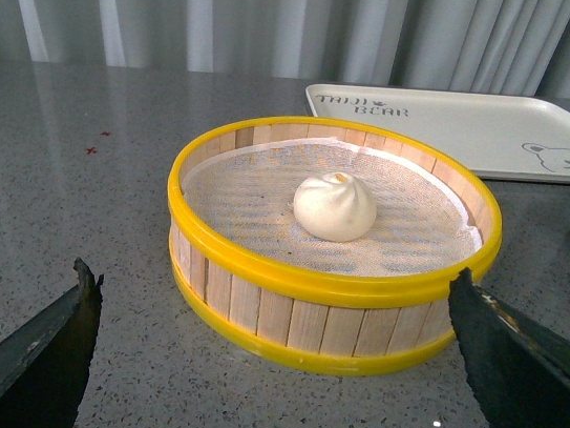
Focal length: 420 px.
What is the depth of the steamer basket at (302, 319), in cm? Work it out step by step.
Physical span ~ 17.4 cm
Edge pixels: (171, 214), (481, 276)
Apparent span = sqrt((481 - 171)**2 + (276 - 214)**2) = 316 px
Distance from the camera = focal length * physical span / apparent span = 420 * 17.4 / 316 = 23.1 cm
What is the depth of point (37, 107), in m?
0.56
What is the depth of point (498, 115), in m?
0.63
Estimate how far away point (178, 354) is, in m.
0.24
